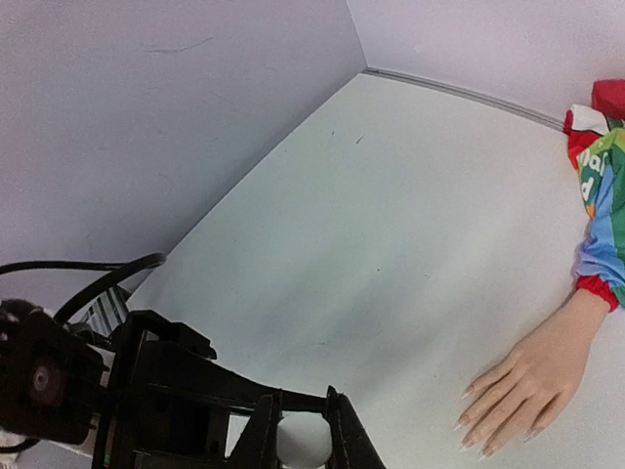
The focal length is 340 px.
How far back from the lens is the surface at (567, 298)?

Roughly 30.7 centimetres from the viewpoint.

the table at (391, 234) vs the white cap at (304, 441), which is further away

The table, I'd say.

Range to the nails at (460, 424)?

Depth: 28.6 centimetres.

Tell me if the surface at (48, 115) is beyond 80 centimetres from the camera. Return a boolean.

False

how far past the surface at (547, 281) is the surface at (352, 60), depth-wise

Approximately 37.3 centimetres.

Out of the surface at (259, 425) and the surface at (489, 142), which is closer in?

It's the surface at (259, 425).

